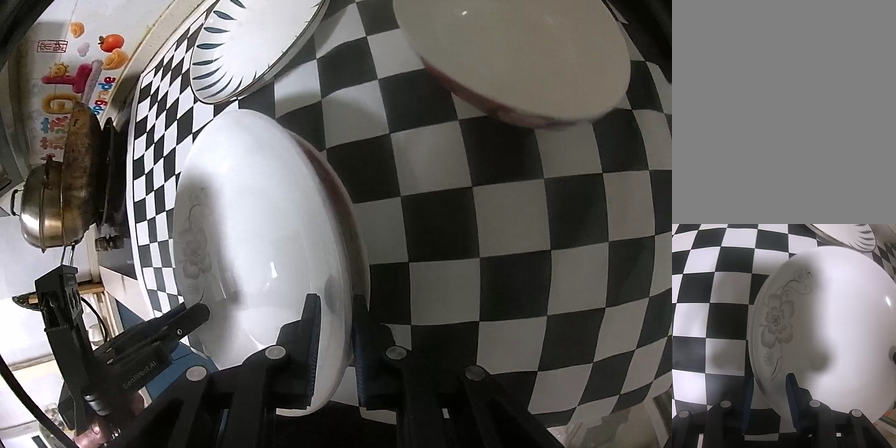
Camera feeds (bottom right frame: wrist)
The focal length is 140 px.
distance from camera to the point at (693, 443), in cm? about 4.4 centimeters
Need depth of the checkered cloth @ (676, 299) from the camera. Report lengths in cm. about 12.2 centimeters
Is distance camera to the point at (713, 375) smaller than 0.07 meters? no
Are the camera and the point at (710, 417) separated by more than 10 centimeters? no
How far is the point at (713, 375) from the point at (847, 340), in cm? about 16.1 centimeters
